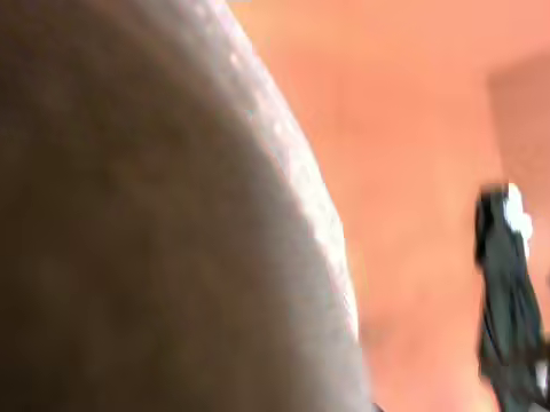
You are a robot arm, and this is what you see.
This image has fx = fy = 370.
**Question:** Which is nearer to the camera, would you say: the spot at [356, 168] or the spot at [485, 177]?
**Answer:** The spot at [356, 168].

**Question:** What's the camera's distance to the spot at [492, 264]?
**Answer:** Around 76.2 cm.

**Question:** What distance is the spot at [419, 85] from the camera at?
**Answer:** Around 67.9 cm.

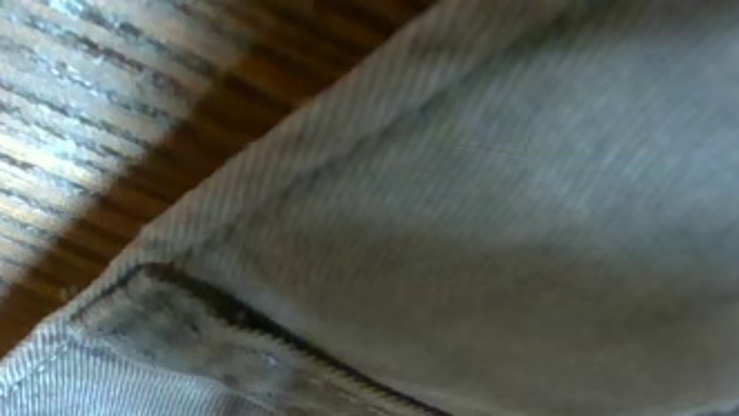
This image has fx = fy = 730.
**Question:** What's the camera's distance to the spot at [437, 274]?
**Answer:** Around 5.9 cm.

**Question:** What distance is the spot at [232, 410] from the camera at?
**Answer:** Around 7.4 cm.

